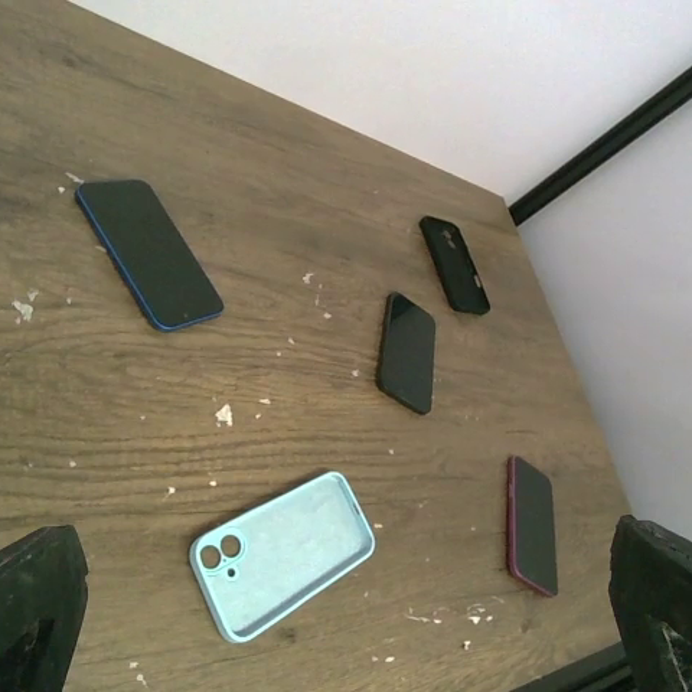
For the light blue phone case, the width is 3.0 inches.
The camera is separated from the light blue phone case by 17.5 inches.
